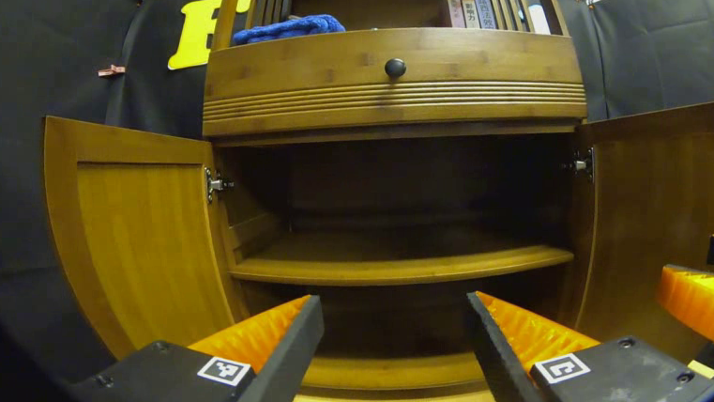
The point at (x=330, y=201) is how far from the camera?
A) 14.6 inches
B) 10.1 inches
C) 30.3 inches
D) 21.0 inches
C
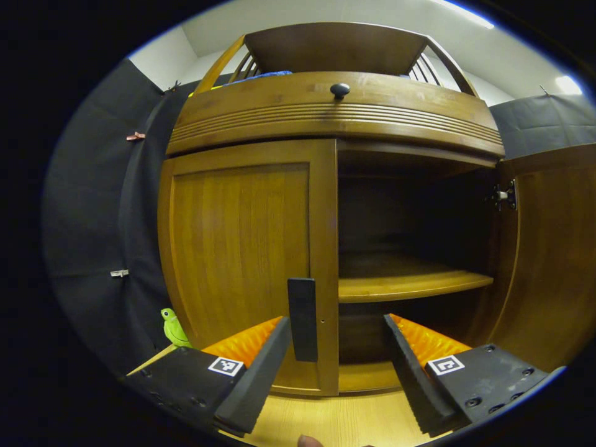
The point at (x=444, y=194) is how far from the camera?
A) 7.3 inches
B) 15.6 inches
B
